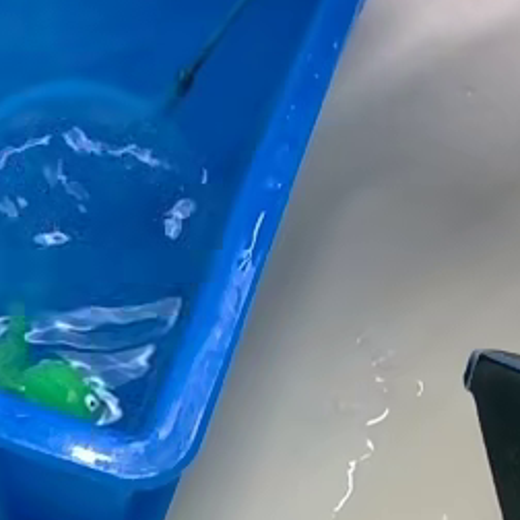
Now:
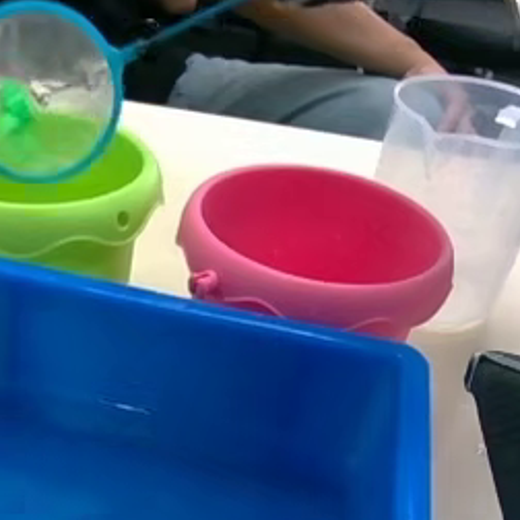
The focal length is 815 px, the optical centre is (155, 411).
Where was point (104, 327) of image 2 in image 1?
out of view
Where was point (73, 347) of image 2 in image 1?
out of view
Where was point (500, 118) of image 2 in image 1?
out of view
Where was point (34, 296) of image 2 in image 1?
out of view
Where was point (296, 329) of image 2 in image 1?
out of view
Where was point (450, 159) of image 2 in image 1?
out of view
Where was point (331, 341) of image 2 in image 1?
out of view
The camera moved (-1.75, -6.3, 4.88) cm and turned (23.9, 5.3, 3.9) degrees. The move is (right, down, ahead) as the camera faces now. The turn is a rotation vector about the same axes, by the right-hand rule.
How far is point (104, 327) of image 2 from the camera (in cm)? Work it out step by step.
In image 1: out of view, so can't triangulate
Estimated depth ≈ 31.8 cm
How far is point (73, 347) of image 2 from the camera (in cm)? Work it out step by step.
In image 1: out of view, so can't triangulate
Estimated depth ≈ 32.8 cm
